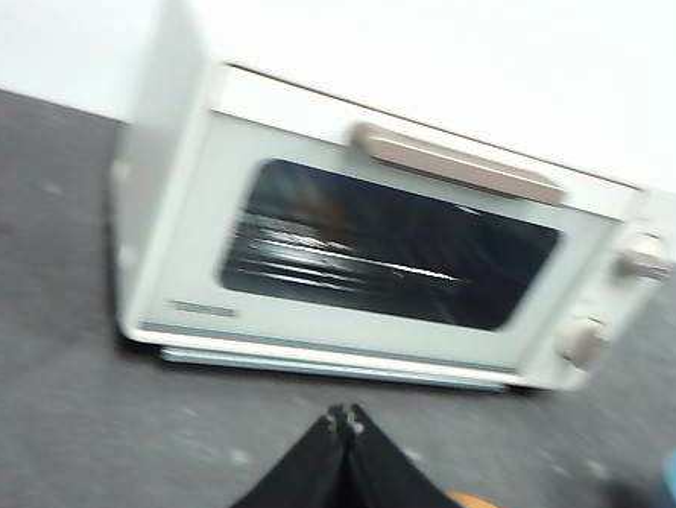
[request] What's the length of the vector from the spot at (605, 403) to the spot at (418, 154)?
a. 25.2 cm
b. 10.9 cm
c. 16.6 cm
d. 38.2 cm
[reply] d. 38.2 cm
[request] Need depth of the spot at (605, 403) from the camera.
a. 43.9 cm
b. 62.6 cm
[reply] b. 62.6 cm
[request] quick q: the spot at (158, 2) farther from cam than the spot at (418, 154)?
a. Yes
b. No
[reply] a. Yes
